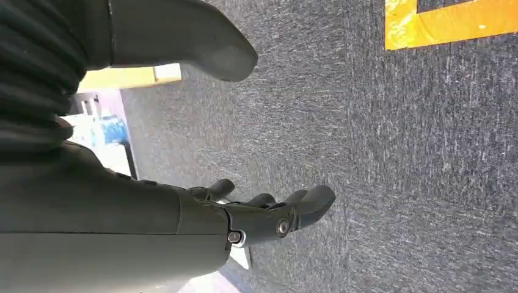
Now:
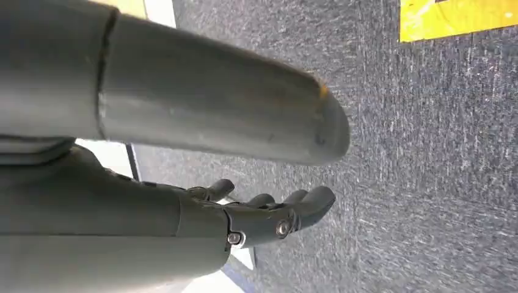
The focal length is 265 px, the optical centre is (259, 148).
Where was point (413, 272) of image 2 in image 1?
[400, 271]
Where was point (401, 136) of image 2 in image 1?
[387, 139]
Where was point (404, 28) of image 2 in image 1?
[389, 37]
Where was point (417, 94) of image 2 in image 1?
[401, 100]
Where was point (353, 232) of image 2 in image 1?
[344, 232]
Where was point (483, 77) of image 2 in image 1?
[461, 84]
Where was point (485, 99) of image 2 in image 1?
[463, 105]
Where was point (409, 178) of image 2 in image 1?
[395, 180]
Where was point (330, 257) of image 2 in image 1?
[322, 257]
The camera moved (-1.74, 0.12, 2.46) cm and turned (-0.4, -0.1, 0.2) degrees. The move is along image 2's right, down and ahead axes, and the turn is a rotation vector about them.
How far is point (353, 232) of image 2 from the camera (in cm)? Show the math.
Match in image 1: (344, 232)
Lens distortion: small
Without the rotation = (344, 232) rotated by (0.4, 0.1, -0.2) degrees = (345, 230)
Shift in x = 345 - 353 = -8 px, too small to triangulate
Depth ≈ 73.9 cm
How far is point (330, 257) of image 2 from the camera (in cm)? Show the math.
Match in image 1: (322, 257)
Lens distortion: small
Without the rotation = (322, 257) rotated by (0.4, 0.1, -0.2) degrees = (323, 255)
Shift in x = 323 - 330 = -7 px, too small to triangulate
Depth ≈ 83.7 cm
